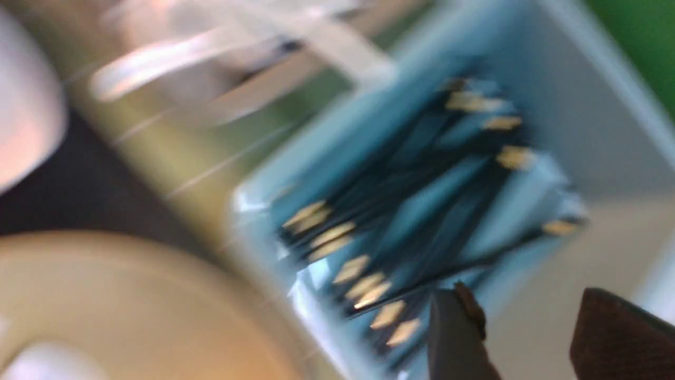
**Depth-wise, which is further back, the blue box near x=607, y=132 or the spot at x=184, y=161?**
the blue box near x=607, y=132

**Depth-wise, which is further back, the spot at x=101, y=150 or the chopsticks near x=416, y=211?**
the chopsticks near x=416, y=211

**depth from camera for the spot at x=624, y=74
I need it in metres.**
around 0.347 metres

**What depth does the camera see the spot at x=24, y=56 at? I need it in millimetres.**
around 292 millimetres

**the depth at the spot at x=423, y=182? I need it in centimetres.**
around 36.4 centimetres

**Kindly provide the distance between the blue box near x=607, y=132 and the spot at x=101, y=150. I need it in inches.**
around 14.3 inches

